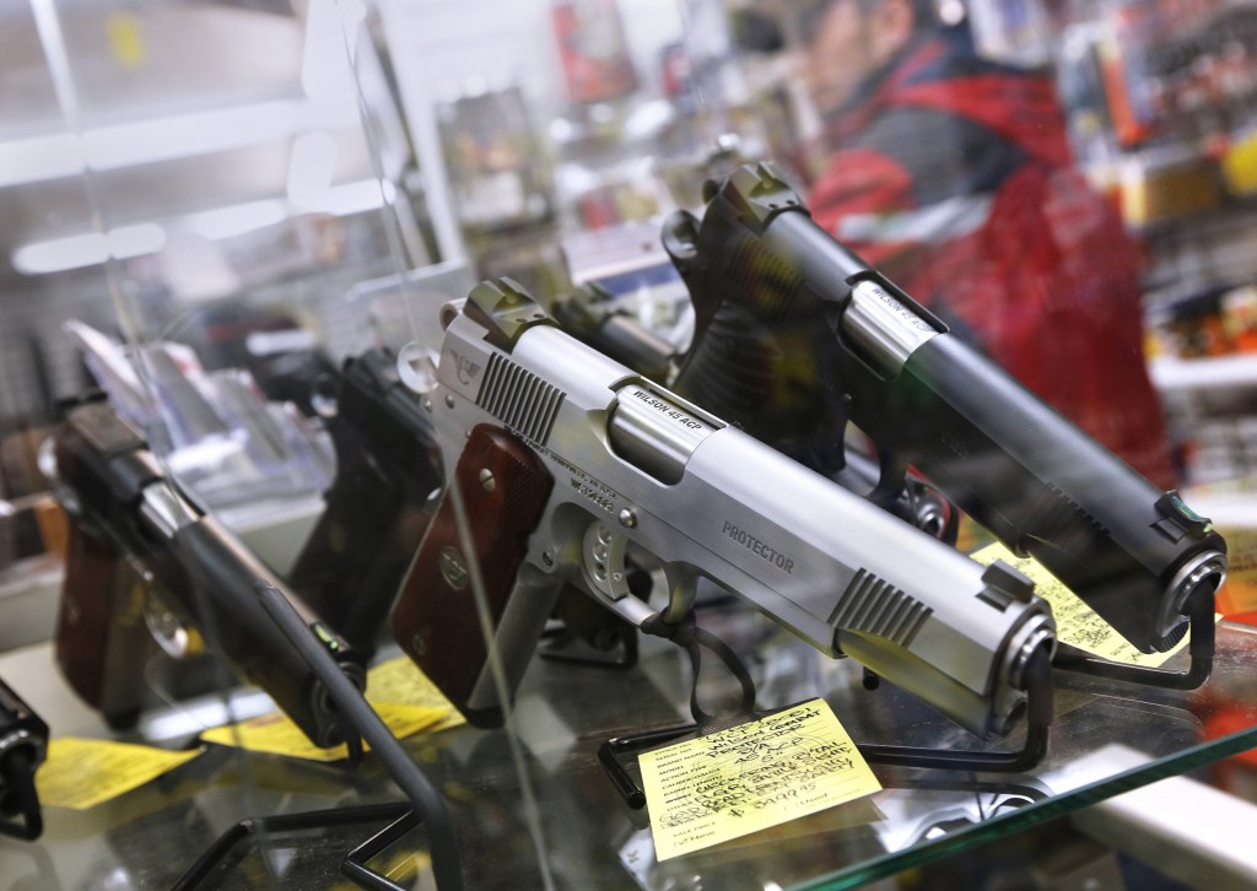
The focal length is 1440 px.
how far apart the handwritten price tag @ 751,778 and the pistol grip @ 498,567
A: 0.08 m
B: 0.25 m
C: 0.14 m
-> C
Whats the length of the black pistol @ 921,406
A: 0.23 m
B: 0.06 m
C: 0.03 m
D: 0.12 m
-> A
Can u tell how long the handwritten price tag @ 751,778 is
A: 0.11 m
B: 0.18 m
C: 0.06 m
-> C
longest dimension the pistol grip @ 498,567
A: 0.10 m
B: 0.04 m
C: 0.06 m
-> A
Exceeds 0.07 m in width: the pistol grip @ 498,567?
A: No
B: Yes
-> A
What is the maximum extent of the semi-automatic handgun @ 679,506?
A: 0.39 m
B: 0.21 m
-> B
